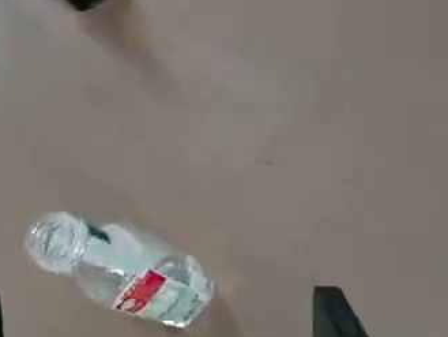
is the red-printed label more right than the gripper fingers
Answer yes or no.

no

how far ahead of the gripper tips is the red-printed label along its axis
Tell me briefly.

About 256 mm.

